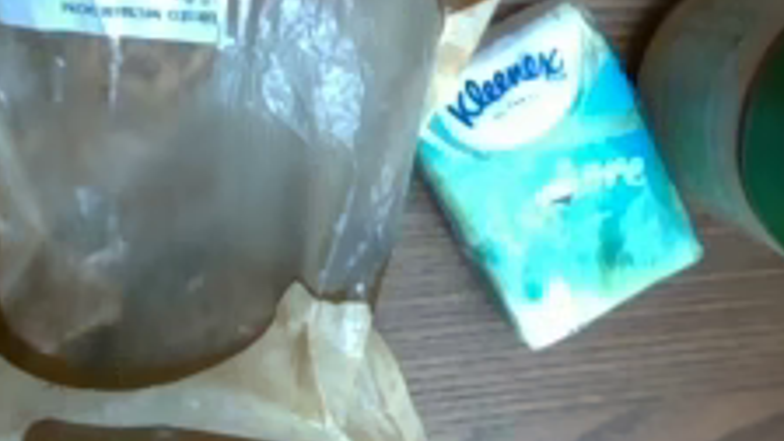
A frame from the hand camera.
Question: How many inches is the teal tissue pack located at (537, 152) from the camera along each axis? The axes are x right, y down, z forward; give signed x, y, z.
Answer: 1.2, -0.5, 10.8

